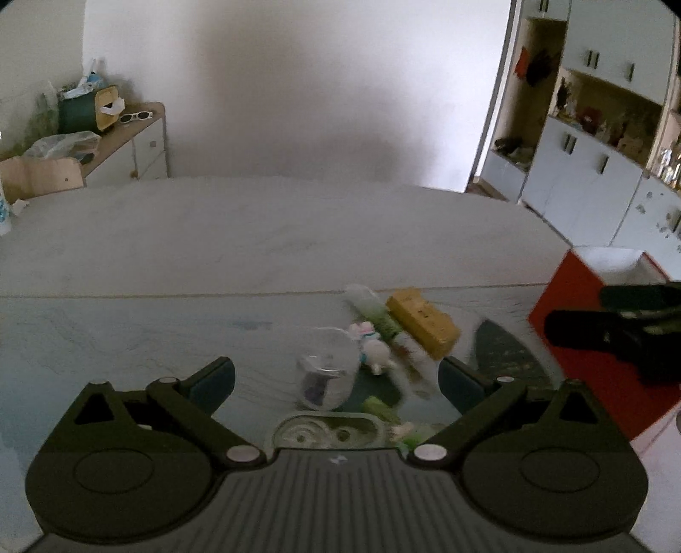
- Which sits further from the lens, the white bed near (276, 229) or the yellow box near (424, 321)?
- the white bed
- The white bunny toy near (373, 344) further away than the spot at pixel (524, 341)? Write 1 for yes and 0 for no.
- 0
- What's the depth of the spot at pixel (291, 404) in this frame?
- approx. 8.7 inches
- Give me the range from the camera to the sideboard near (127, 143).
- approx. 24.3 inches
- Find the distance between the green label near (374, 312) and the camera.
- approx. 11.2 inches
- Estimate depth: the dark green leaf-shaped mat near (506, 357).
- approx. 11.0 inches
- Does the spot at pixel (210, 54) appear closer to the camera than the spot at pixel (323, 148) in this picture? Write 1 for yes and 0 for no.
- 1
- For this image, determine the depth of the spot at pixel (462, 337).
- approx. 11.5 inches
